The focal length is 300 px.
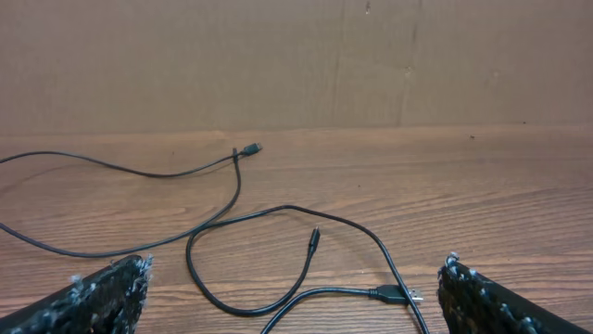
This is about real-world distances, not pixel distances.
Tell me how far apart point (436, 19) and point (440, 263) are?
46.3 centimetres

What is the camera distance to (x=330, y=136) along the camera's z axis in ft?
1.938

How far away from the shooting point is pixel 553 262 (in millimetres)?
324

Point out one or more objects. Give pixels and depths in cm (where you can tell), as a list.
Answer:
- silvery plug [398,296]: 27.6 cm
- brown wall [296,64]: 56.7 cm
- looped cable [260,214]

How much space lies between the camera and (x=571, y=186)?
1.497 feet

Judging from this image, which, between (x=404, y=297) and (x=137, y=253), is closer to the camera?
(x=404, y=297)

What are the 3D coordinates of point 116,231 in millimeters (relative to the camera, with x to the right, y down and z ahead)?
(-212, 74, 349)

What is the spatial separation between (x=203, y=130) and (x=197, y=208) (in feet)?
0.835

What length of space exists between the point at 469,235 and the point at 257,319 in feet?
0.865

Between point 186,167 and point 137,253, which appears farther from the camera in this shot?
point 186,167

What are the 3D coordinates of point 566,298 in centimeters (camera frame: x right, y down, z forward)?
(25.7, 12.4, 28.5)

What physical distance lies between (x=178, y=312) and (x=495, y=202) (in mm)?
417

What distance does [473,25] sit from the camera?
0.572m

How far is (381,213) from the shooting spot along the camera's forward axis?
1.277ft

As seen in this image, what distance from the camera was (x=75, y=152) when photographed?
51.3 cm

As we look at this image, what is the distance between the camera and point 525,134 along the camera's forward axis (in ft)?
2.042

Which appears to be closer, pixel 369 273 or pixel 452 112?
pixel 369 273

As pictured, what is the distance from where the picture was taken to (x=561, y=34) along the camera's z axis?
0.602 meters
